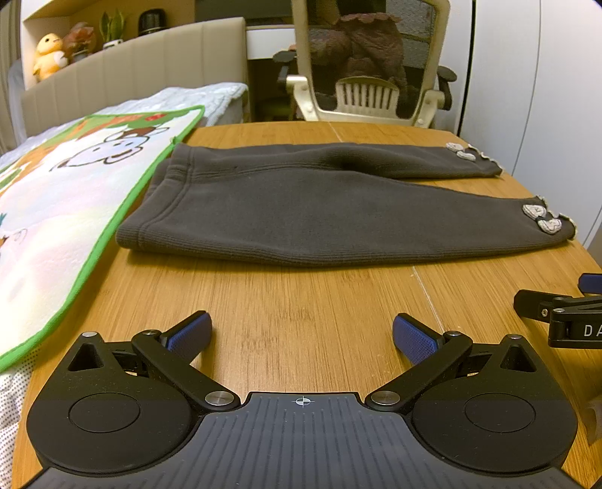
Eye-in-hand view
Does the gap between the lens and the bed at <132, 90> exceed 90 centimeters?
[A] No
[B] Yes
B
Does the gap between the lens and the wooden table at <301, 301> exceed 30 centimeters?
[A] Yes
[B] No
B
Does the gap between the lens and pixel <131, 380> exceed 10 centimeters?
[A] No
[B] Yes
A
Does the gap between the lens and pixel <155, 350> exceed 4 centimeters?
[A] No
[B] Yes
B
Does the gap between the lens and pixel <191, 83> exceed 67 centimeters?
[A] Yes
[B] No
A
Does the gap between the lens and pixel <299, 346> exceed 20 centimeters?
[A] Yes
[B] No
B
